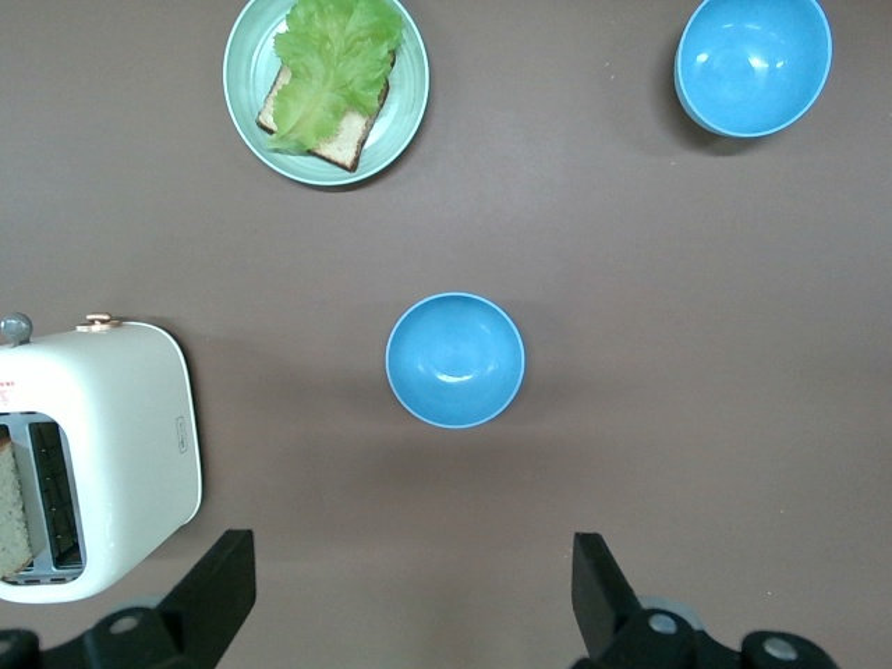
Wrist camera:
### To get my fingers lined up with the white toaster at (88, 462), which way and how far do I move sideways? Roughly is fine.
Left by 0.28 m

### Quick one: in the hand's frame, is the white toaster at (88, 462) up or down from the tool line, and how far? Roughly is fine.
Down by 0.06 m

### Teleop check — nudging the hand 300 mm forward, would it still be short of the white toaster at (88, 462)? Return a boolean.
False

